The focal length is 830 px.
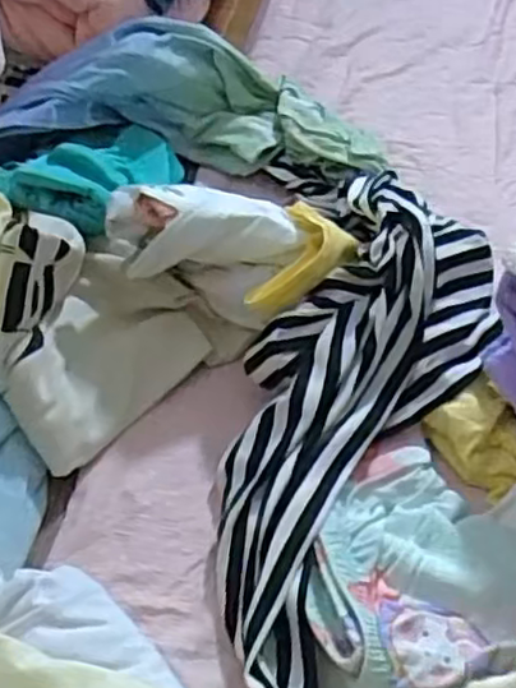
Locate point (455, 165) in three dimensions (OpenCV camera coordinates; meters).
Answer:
(0.201, -0.183, 0.831)

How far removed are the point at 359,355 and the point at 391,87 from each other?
462 mm

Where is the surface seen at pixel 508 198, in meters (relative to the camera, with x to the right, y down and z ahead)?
(0.245, -0.142, 0.794)

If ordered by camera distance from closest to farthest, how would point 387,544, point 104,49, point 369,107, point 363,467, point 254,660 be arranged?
point 254,660, point 387,544, point 363,467, point 104,49, point 369,107

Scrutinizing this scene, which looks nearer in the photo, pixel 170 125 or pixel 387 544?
pixel 387 544

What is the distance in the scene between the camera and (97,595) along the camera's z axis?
1.689 feet

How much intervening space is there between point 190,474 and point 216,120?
1.227 feet

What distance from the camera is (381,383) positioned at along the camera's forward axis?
57.7 cm

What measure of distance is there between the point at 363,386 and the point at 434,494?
8.6cm

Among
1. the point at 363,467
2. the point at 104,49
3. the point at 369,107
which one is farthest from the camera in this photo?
the point at 369,107

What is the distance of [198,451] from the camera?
59.3cm

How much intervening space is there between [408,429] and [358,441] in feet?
0.167

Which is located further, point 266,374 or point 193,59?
point 193,59

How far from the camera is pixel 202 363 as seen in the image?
0.647 metres

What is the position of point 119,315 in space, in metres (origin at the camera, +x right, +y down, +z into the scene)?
(-0.105, -0.022, 0.640)

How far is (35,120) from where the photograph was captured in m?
0.723

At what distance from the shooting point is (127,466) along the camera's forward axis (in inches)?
22.83

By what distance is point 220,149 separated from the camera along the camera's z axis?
0.791 m

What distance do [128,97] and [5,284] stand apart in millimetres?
285

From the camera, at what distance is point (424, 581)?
50.3cm

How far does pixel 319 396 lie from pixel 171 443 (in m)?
0.112

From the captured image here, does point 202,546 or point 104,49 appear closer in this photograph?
point 202,546

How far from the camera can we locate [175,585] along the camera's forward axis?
53.4 cm
